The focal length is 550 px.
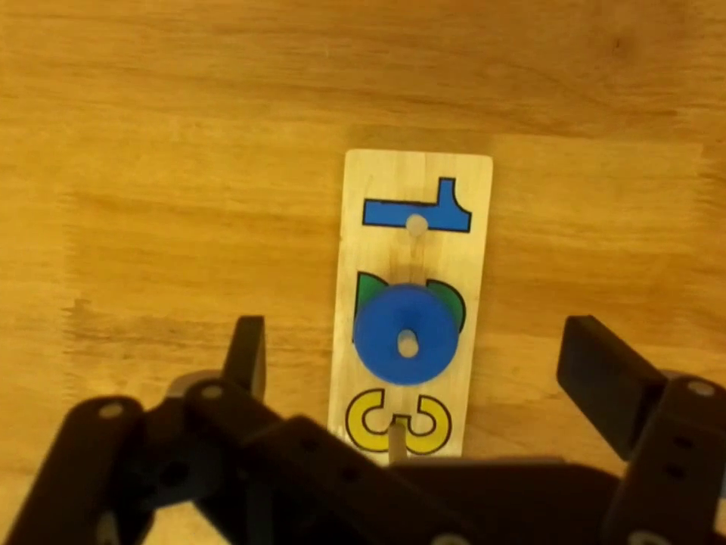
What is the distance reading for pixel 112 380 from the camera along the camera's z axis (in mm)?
230

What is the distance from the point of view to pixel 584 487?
93mm

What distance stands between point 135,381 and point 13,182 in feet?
0.314

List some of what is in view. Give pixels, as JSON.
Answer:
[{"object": "blue ring", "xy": [379, 341]}]

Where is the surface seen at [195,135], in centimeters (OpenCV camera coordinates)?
(-6.5, -5.3, 21.1)

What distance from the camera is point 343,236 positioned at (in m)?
0.215

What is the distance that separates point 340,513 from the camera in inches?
2.99

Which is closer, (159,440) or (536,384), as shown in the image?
(159,440)

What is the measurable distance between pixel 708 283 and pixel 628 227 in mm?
36

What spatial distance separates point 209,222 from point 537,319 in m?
0.134

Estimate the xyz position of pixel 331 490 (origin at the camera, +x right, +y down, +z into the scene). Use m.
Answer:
(-0.005, 0.032, 0.080)

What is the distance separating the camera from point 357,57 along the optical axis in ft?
0.672

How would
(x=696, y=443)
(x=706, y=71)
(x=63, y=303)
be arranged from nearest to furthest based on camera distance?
(x=696, y=443)
(x=706, y=71)
(x=63, y=303)

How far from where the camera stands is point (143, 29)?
20.4cm

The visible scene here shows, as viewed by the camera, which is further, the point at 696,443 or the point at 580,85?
the point at 580,85

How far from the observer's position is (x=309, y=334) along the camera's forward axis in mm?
225

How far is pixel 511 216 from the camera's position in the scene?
21.4 centimetres

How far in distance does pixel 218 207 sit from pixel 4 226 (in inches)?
3.62
